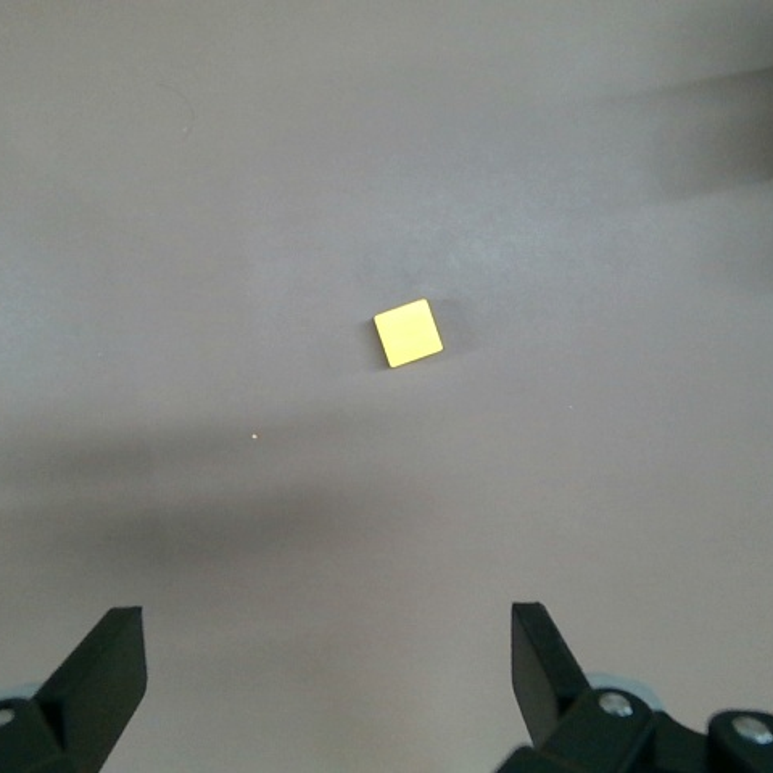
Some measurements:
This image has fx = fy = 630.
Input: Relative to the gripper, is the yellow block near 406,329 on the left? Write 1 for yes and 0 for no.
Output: 0
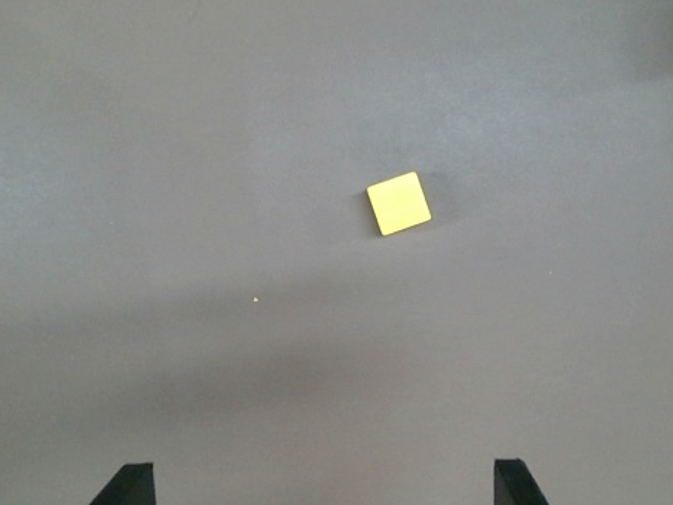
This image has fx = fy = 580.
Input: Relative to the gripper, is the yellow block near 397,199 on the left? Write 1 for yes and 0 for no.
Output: 0
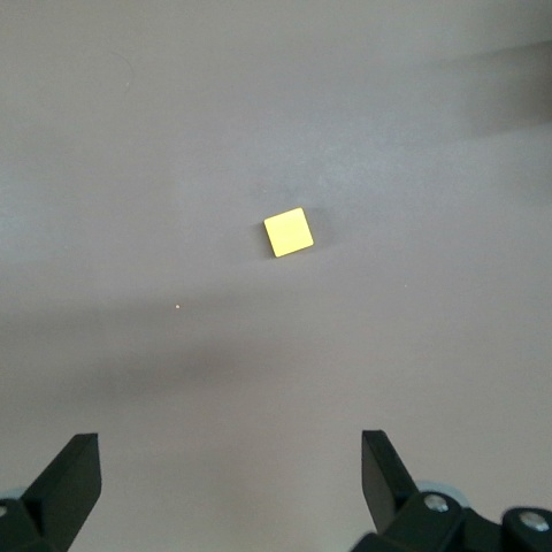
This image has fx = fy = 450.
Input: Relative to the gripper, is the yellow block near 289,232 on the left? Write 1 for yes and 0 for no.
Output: 0
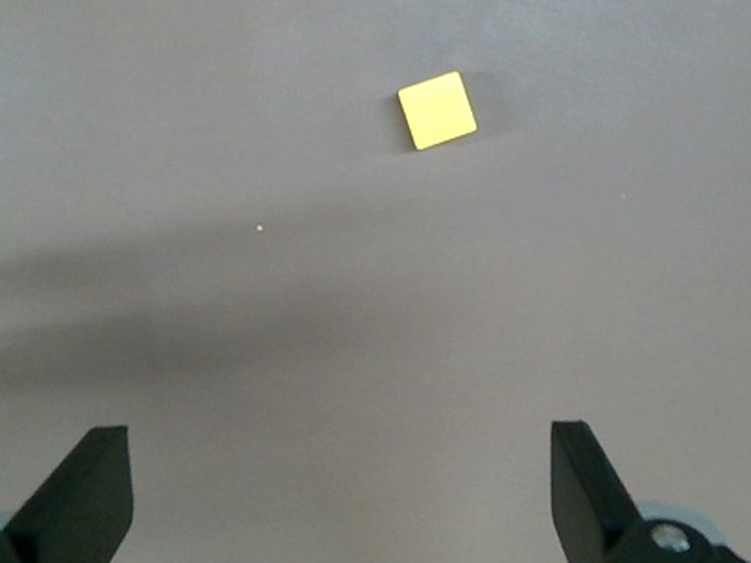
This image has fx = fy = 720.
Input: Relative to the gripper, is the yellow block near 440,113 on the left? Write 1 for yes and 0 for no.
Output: 0
